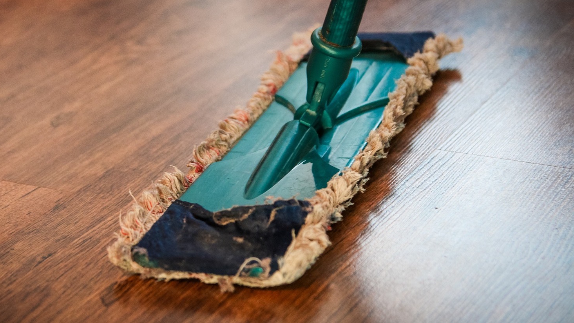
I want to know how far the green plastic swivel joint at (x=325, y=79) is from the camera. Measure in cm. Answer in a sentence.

In this image, the depth of the green plastic swivel joint at (x=325, y=79) is roughly 104.5 cm.

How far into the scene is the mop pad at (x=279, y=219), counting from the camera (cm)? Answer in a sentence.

From the lens, the mop pad at (x=279, y=219) is about 94.8 cm away.

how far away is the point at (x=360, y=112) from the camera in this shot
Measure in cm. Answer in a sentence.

The distance from the camera to the point at (x=360, y=112) is 110.0 cm.

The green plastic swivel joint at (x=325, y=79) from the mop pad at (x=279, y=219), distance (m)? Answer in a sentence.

The segment joining the green plastic swivel joint at (x=325, y=79) and the mop pad at (x=279, y=219) has a length of 0.172 m.

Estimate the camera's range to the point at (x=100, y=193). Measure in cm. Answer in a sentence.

The range from the camera to the point at (x=100, y=193) is 106.7 cm.

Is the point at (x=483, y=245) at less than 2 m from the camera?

yep

